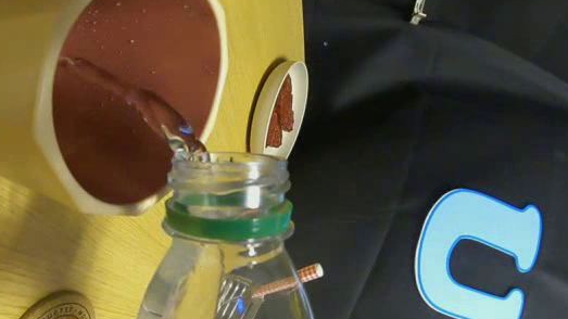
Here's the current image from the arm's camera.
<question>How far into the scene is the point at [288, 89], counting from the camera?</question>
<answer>562 mm</answer>
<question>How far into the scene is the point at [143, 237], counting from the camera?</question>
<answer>323 mm</answer>
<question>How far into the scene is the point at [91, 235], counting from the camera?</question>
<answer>243 mm</answer>
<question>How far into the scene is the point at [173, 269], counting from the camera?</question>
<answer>87 mm</answer>
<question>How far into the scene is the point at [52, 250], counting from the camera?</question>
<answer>200 mm</answer>
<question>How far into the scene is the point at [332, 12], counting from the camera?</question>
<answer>958 mm</answer>
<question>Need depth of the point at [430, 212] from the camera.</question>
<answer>684 mm</answer>
